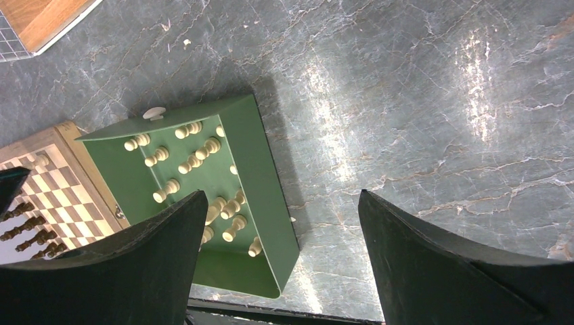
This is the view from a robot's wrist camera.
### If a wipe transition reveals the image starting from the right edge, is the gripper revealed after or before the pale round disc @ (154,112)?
before

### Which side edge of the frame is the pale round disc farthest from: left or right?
right

